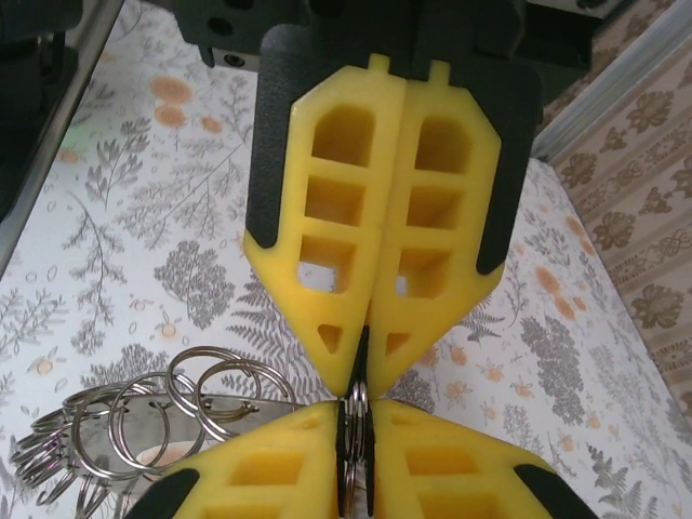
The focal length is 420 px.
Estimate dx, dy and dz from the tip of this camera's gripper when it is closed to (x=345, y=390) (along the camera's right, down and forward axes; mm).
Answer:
(-2, -9, -8)

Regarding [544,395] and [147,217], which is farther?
[544,395]

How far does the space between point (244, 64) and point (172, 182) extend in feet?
0.909

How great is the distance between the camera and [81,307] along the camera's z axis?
27.3cm

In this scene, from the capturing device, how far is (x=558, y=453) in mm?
392

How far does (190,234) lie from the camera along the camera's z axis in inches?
13.45

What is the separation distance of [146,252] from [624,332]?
0.590m

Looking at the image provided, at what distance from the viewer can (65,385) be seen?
0.246 metres

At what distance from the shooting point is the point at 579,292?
0.568 m

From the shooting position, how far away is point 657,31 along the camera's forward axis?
645 millimetres

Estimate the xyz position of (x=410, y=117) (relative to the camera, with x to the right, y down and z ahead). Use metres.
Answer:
(0.011, -0.026, 0.076)

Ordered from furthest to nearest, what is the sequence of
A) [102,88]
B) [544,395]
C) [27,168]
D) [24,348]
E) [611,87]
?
[611,87] > [544,395] > [102,88] > [27,168] > [24,348]

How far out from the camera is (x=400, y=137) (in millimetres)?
77

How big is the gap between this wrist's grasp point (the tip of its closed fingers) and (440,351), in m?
0.317

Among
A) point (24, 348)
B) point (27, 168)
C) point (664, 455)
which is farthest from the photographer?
point (664, 455)

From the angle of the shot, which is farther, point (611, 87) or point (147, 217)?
point (611, 87)

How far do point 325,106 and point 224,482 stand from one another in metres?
0.063

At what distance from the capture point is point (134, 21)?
1.503ft

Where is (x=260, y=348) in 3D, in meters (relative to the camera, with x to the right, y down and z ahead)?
(-0.066, 0.067, 0.315)

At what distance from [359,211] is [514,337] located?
0.425 meters

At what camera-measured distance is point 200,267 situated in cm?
32.9

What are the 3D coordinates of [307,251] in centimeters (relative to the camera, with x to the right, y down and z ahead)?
(-0.8, -0.2, 8.4)

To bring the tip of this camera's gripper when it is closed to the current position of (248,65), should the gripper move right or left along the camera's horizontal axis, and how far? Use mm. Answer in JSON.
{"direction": "left", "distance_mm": 29}

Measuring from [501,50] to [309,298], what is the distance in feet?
0.188

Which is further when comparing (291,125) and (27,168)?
(27,168)

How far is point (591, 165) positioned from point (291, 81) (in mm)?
815

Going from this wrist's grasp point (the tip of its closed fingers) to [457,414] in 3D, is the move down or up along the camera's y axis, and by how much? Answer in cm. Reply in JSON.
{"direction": "down", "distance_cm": 9.9}
